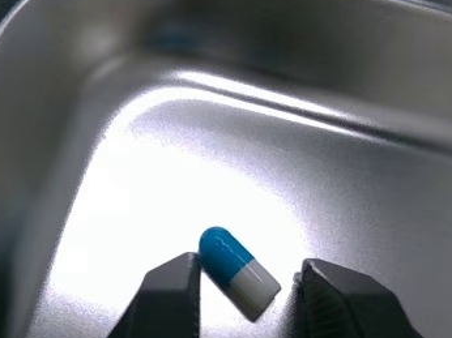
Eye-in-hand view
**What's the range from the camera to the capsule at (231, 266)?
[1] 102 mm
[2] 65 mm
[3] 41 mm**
1

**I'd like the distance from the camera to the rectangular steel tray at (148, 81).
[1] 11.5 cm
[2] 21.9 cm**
1

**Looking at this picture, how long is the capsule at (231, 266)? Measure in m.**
0.019 m.

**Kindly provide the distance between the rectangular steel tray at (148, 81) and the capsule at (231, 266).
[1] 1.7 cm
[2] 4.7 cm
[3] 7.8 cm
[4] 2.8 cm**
2

